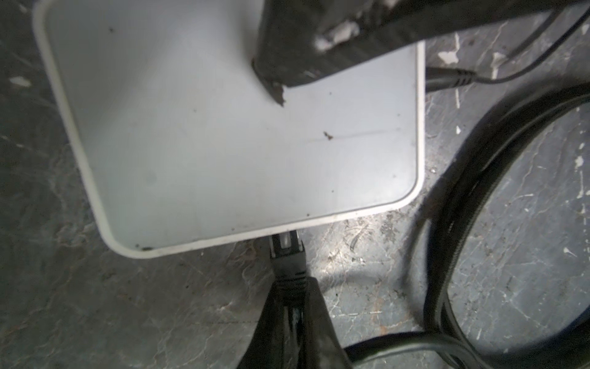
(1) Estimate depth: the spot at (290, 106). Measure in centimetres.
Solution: 6.5
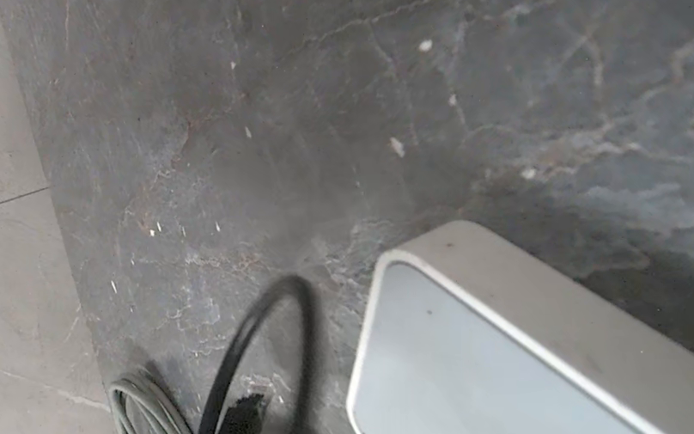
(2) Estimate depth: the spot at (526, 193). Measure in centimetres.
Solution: 14.8
